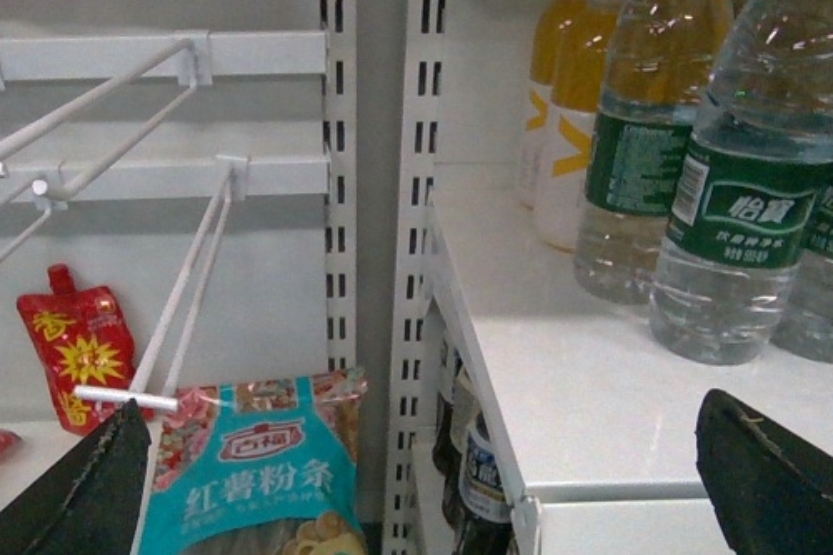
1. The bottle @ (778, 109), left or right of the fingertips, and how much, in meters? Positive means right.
+0.178
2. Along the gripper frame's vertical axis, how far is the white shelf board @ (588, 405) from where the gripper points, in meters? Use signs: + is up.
-0.150
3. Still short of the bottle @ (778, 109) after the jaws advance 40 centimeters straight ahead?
Nope
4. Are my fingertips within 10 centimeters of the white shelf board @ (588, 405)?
Nope
